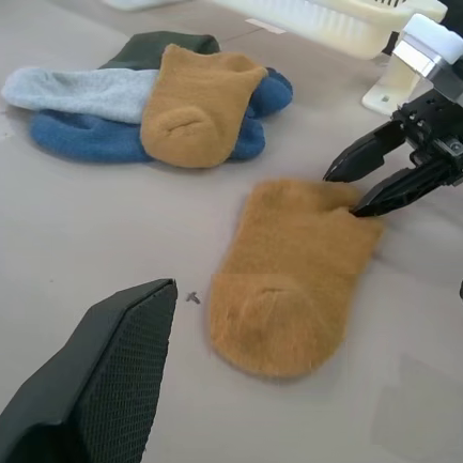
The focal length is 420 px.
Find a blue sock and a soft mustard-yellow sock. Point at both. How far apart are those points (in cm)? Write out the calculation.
Blue sock: pixel (85, 138), depth: about 28.6 cm
Soft mustard-yellow sock: pixel (298, 253), depth: about 24.5 cm
Gap in the image plane: about 16.4 cm
Depth gap = 28.6 - 24.5 = 4.1 cm
Straight-line distance = sqrt(gap in the image plane^2 + depth gap^2) = sqrt(16.4^2 + 4.1^2) = 16.9 cm
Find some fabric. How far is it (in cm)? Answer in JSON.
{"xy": [142, 52], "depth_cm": 39.6}
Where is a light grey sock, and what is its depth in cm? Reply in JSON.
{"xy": [113, 95], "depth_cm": 32.4}
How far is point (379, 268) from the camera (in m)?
0.270
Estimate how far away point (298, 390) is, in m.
0.193
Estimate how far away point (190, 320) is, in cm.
20.9
